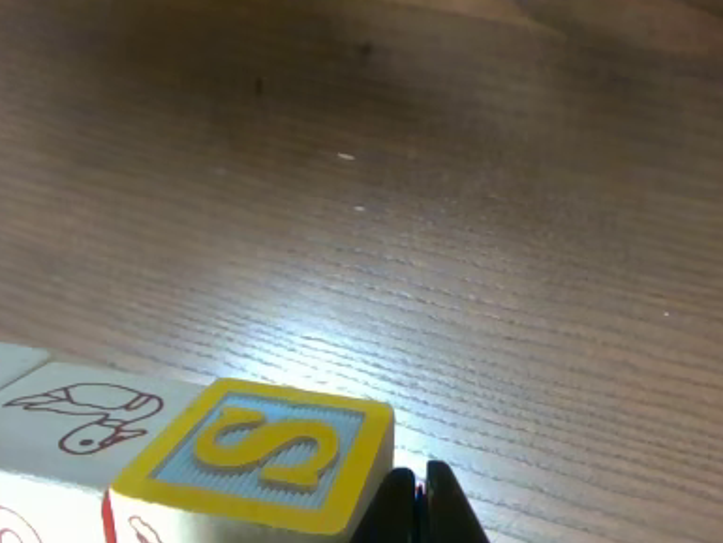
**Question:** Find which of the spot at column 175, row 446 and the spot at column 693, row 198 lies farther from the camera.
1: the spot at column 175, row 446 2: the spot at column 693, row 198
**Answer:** 2

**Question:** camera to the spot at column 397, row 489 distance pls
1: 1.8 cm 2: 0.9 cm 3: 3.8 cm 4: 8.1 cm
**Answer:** 4

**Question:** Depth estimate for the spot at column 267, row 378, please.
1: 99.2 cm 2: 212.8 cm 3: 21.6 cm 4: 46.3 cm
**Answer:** 3

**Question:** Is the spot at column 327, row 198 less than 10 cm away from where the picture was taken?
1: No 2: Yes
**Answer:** 1

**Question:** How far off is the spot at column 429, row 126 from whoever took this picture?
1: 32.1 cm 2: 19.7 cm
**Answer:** 2

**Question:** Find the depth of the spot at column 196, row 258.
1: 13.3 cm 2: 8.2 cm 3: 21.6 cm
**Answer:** 3

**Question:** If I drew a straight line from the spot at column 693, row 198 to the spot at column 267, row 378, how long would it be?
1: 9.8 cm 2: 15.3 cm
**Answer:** 2

